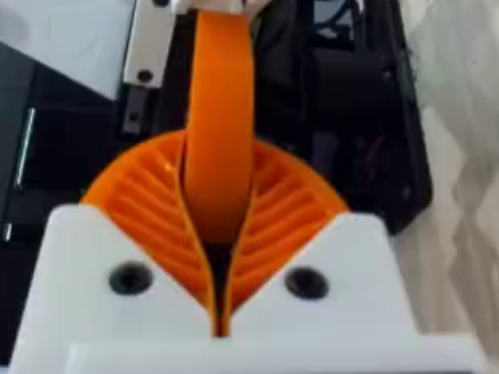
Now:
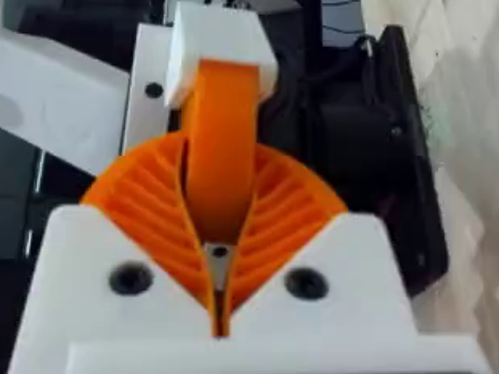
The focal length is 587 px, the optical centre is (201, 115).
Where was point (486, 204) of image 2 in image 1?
[472, 135]
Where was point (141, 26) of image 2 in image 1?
out of view
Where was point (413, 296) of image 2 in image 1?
[397, 236]
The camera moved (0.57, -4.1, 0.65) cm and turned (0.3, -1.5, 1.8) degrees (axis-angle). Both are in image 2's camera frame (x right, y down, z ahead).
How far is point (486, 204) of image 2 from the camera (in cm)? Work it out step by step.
In image 1: (472, 135)
Lens distortion: small
Corrected for the turn = (472, 135) rotated by (-0.3, 1.5, -1.8) degrees = (491, 129)
Disparity in y = 129 - 204 = -75 px
Pixels from centre = 129 - 115 = 14 px
Depth = (focal length * move down - pixels from centre * move ahead) / disparity = (587 * (-4.1) - 14 * 0.65) / (-75) = (-2406.7 - 9.1) / (-75) = -2415.8 / (-75) = 32.2 cm
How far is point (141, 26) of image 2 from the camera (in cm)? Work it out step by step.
In image 1: out of view, so can't triangulate
Depth ≈ 26.3 cm
